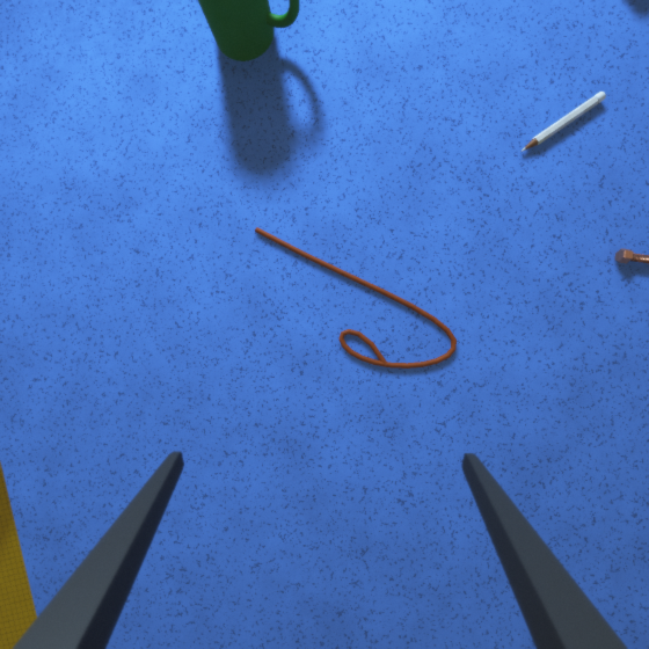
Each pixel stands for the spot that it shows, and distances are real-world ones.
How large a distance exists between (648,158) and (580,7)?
0.171 m

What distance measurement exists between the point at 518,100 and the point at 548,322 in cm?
23.2

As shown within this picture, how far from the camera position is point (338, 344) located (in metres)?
0.353

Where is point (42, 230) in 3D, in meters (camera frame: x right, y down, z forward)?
(-0.312, -0.105, 0.374)

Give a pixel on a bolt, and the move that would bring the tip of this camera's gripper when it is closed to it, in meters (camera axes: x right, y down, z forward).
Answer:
(631, 256), offset (0.297, -0.099, 0.242)

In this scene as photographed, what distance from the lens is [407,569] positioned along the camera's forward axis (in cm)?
34.3

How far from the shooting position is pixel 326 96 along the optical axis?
1.182ft

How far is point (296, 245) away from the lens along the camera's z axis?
1.175ft

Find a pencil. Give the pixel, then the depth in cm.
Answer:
(566,119), 33.8 cm

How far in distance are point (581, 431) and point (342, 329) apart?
25.9 cm

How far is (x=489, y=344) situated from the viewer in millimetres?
345

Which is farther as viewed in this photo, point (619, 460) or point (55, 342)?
point (55, 342)

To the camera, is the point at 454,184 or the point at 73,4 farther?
the point at 73,4

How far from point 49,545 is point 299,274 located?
1.305 feet

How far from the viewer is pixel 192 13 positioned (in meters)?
0.371

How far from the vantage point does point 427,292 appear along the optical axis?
0.349 meters

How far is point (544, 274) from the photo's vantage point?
0.343 meters

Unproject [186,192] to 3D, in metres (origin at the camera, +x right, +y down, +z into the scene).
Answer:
(-0.150, -0.143, 0.366)
